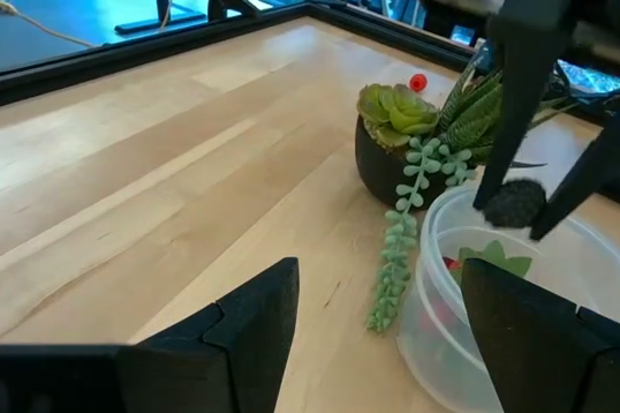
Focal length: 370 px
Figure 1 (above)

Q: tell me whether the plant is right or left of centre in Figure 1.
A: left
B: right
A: B
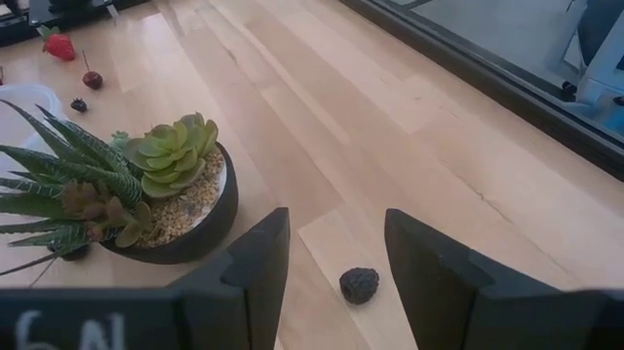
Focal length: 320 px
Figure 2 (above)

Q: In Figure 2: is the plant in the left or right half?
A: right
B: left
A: B
